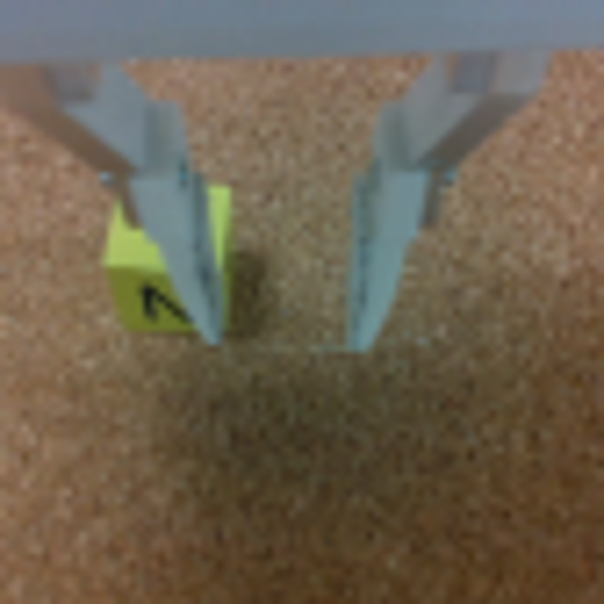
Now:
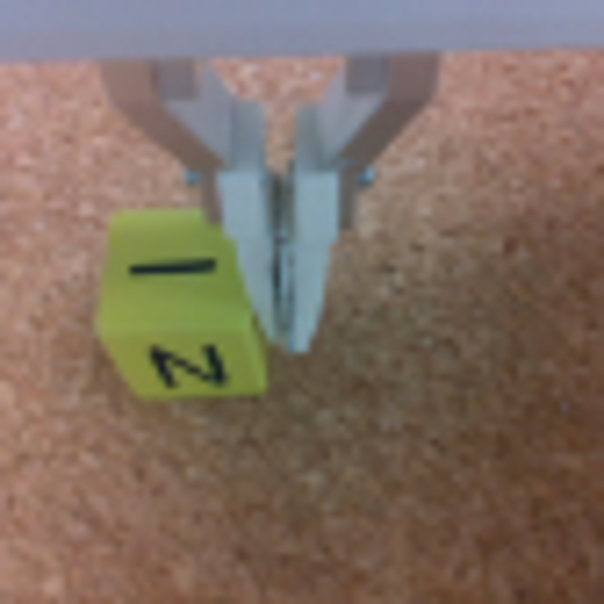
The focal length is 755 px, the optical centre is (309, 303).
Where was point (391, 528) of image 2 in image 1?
[149, 395]
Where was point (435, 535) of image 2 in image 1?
[181, 400]
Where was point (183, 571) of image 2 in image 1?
out of view
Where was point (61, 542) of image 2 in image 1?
out of view
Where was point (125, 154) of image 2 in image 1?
out of view
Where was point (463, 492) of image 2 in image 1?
[207, 370]
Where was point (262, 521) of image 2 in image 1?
[50, 392]
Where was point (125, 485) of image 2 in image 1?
out of view
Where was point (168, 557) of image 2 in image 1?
out of view
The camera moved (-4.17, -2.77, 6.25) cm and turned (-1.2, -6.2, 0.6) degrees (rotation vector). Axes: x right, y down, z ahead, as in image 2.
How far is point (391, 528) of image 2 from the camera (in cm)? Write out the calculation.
Same point in image 1: (149, 395)
Lens distortion: small
Corrected for the turn = (149, 395) rotated by (1.2, 6.2, -0.6) degrees = (234, 379)
Parallax in x = 234 - 391 = -157 px
Pixels from centre = 234 - 309 = -75 px
Depth = (focal length * move right - pixels from centre * move ahead) / parallax = (755 * (-4.17) - (-75) * 6.25) / (-157) = (-3148.35 - (-468.75)) / (-157) = -2679.6 / (-157) = 17.1 cm
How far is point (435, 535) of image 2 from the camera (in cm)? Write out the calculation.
Same point in image 1: (181, 400)
Lens distortion: small
Corrected for the turn = (181, 400) rotated by (1.2, 6.2, -0.6) degrees = (265, 384)
Parallax in x = 265 - 435 = -170 px
Pixels from centre = 265 - 309 = -44 px
Depth = (focal length * move right - pixels from centre * move ahead) / parallax = (755 * (-4.17) - (-44) * 6.25) / (-170) = (-3148.35 - (-275)) / (-170) = -2873.35 / (-170) = 16.9 cm
